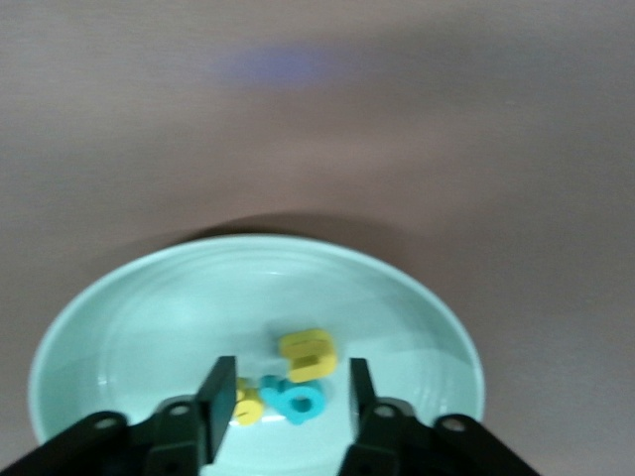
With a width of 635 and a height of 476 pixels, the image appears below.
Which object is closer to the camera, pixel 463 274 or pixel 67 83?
pixel 67 83

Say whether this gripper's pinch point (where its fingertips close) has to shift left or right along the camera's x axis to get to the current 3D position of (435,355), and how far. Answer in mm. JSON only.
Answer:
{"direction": "right", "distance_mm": 63}

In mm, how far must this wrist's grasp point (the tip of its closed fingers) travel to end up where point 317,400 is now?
32

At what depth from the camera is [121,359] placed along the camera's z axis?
17.6 centimetres

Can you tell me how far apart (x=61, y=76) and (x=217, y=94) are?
2.15 inches

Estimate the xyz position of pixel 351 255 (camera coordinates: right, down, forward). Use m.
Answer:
(0.011, 0.006, 0.139)

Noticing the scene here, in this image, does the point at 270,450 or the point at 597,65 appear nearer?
the point at 597,65

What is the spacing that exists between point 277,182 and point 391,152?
46mm

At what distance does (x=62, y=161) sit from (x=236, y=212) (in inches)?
2.70

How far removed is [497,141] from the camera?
0.150 meters

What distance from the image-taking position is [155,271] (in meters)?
0.147

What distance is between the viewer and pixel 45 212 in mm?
154

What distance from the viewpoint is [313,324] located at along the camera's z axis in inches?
6.92

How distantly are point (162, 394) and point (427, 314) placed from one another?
135 mm

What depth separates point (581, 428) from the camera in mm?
223

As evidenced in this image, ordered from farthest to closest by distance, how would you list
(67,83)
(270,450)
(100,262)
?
(270,450), (100,262), (67,83)

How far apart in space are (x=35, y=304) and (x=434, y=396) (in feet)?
0.630

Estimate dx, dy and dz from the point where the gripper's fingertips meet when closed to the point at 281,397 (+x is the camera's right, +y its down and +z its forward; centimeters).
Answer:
(-0.8, 1.7, 2.2)

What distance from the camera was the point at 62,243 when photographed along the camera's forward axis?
16.0cm

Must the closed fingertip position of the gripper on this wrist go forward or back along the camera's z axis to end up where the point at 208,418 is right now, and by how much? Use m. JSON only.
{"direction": "back", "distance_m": 0.042}

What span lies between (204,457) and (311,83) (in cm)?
13.1

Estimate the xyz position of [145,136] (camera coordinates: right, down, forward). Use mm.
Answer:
(-66, -39, 143)

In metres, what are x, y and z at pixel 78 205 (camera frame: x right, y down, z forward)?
(-0.097, -0.014, 0.154)

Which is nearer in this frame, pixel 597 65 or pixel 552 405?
pixel 597 65

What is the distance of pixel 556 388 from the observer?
0.208 m

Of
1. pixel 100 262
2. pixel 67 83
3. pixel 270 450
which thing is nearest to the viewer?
pixel 67 83

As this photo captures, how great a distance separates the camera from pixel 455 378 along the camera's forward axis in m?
0.176
